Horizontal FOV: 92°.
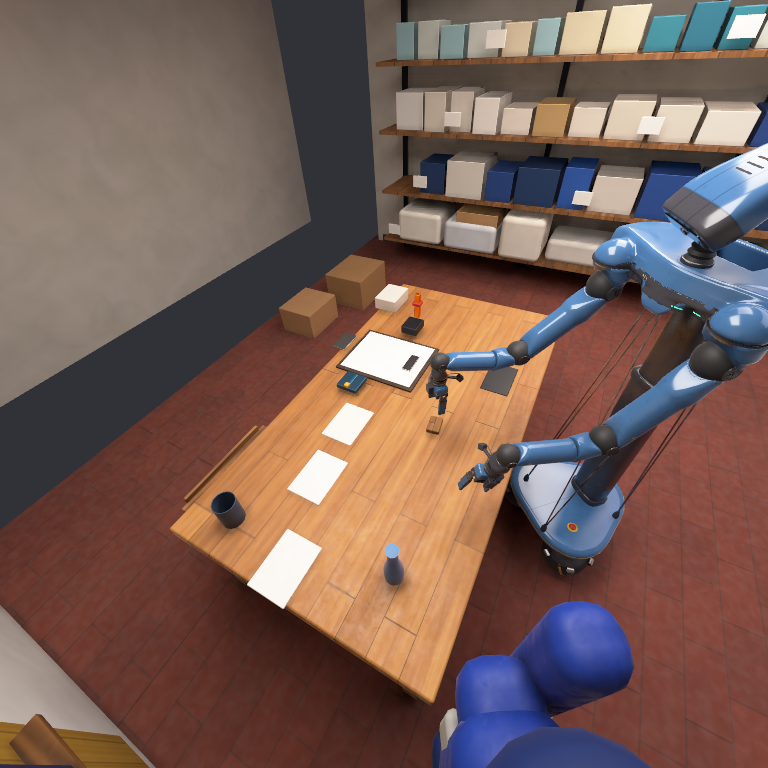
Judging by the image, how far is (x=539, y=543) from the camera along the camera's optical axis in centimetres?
205.0

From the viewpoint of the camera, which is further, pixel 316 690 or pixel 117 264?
pixel 117 264

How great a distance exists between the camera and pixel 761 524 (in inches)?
81.23

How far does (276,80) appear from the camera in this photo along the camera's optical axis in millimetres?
4450

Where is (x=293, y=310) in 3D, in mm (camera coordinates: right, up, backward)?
(-838, 681, -3438)

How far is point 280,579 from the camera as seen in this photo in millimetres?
1266

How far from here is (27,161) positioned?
2.774 m

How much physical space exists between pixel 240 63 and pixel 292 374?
3551 mm

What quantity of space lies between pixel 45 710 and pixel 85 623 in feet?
2.134

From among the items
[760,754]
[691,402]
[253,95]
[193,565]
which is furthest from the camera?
[253,95]

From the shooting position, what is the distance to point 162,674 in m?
1.711

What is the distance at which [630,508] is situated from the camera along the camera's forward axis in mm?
2168

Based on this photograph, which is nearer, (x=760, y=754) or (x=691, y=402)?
(x=691, y=402)

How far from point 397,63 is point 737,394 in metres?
3.786

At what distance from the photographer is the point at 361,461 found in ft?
5.264

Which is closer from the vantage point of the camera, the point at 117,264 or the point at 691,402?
the point at 691,402

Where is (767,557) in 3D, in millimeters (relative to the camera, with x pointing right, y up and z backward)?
(2003, -906, -1939)

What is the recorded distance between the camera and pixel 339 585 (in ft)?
4.103

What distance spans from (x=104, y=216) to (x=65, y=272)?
60.2cm

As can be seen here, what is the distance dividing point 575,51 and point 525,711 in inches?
149.29

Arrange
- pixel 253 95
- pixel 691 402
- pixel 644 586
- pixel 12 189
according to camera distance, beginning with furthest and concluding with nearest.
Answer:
pixel 253 95 > pixel 12 189 > pixel 644 586 > pixel 691 402

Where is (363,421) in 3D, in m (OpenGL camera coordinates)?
(-0.097, -0.177, -1.757)

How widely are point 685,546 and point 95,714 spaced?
2912 millimetres
